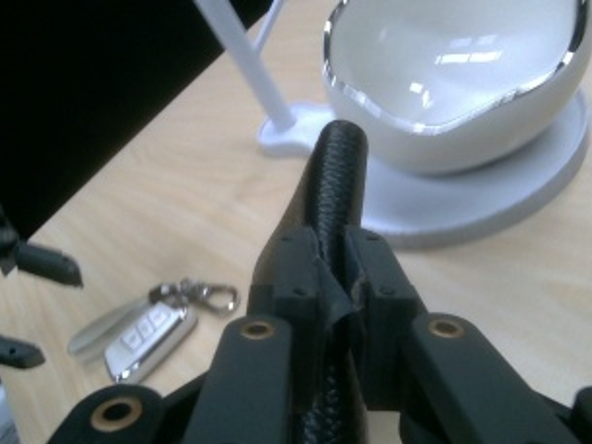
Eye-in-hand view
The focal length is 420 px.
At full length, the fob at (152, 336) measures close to 6 centimeters.
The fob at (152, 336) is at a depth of 28 centimeters.
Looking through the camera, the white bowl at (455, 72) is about 25 centimeters away.
